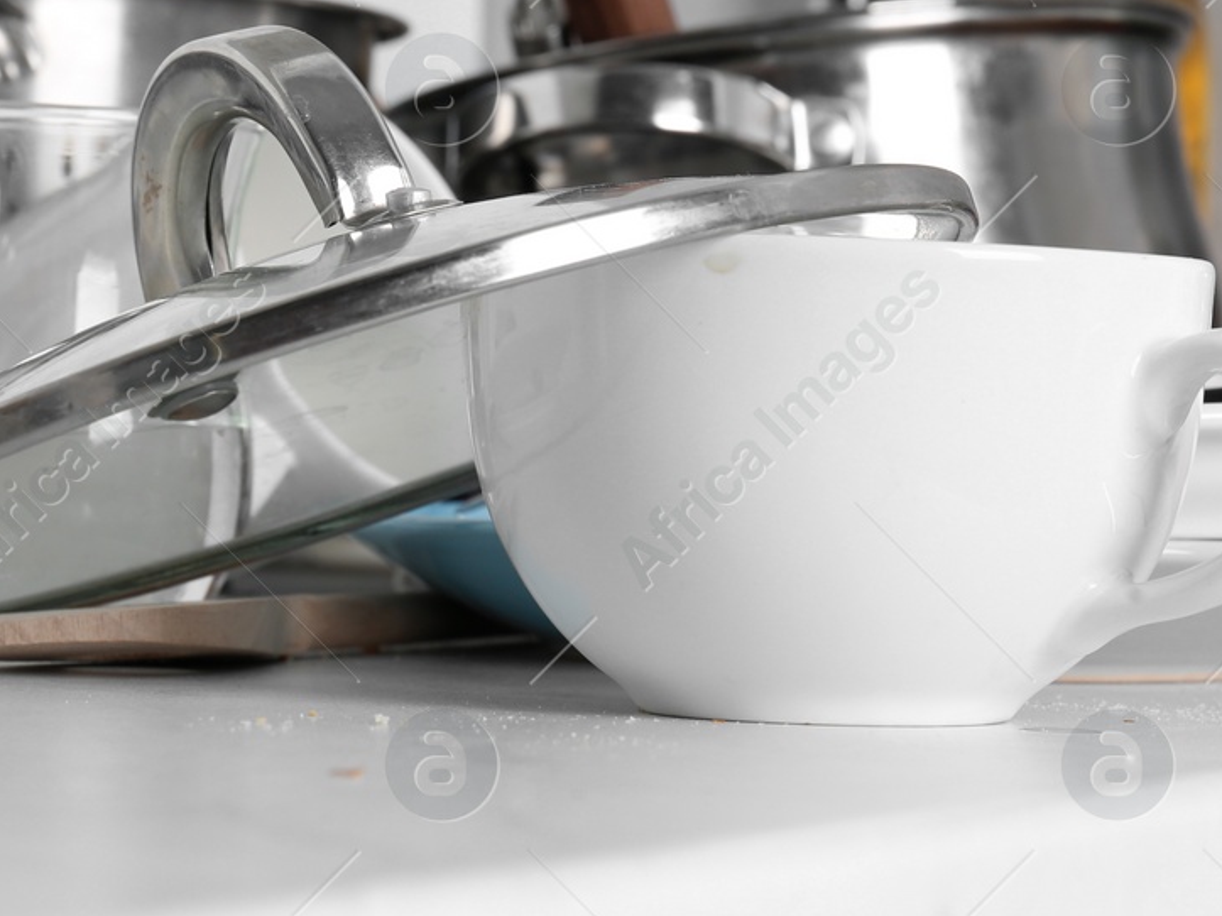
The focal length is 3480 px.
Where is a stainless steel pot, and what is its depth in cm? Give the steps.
Location: (925, 100)
Edge pixels: (389, 109), (1168, 117)
Size in the image = √((1168 - 389)² + (117 - 109)²) = 779 px
Real size ≈ 18.3 cm
Distance = focal length · real size / size in the image = 3480 · 18.3 / 779 = 81.8 cm
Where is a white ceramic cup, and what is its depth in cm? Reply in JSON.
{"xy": [869, 468], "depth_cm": 52.9}
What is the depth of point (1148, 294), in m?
0.541
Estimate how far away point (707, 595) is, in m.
0.536
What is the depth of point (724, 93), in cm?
78.1
